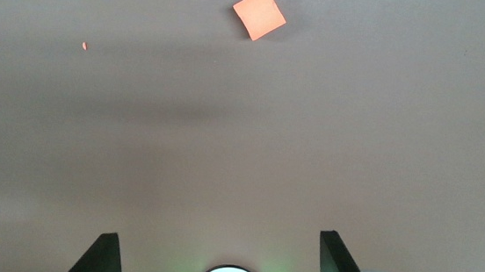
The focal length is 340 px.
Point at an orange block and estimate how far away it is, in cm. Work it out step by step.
Position in the image: (259, 13)
Edge pixels: (242, 23), (277, 4)
Apparent size = √((277 - 242)² + (23 - 4)²) = 40 px
Physical size ≈ 6.4 cm
Depth = focal length × physical size / apparent size = 340 × 6.4 / 40 = 54.4 cm
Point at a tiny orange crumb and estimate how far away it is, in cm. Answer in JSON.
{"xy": [83, 46], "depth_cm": 59.8}
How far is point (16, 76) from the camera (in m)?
0.620
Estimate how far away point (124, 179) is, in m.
0.681
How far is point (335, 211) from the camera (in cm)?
69.0
